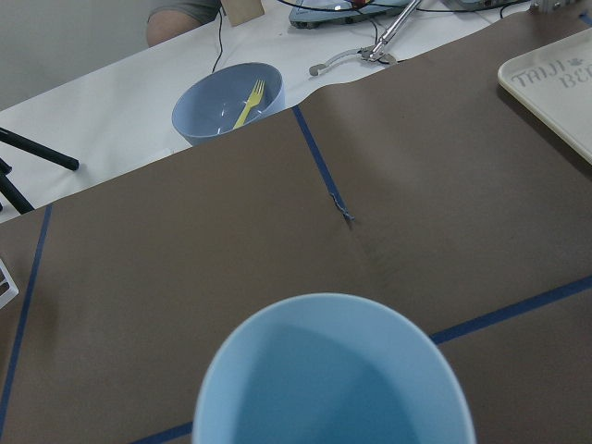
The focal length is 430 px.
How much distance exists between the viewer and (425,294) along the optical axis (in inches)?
15.26

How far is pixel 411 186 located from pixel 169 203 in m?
0.310

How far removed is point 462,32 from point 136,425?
31.97 inches

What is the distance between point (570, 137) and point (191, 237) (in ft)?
1.393

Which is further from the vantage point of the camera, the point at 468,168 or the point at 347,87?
the point at 347,87

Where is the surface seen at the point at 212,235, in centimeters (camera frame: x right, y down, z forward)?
(-10.0, 1.3, 51.0)

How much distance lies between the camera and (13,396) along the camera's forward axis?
0.447 metres

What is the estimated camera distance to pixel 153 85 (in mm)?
1010

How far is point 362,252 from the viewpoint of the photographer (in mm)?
435

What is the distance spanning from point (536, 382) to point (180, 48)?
3.499 ft

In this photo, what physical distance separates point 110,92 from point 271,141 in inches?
26.04

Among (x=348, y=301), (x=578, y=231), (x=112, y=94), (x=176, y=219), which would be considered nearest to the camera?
(x=348, y=301)

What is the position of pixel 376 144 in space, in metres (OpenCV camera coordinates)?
(0.098, -0.097, 0.526)

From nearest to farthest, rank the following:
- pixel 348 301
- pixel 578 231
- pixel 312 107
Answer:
pixel 348 301 → pixel 578 231 → pixel 312 107

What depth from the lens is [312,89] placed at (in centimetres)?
82.1

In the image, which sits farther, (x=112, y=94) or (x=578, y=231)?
(x=112, y=94)

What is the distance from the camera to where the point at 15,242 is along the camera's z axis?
61.1 centimetres

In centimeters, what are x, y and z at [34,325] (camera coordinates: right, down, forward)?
(-30.6, 11.8, 50.2)

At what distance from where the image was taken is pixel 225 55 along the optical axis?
3.283 ft

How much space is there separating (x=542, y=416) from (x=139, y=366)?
1.158ft

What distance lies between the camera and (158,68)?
1.056 metres

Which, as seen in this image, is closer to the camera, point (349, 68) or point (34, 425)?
point (34, 425)

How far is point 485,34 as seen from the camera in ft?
1.961
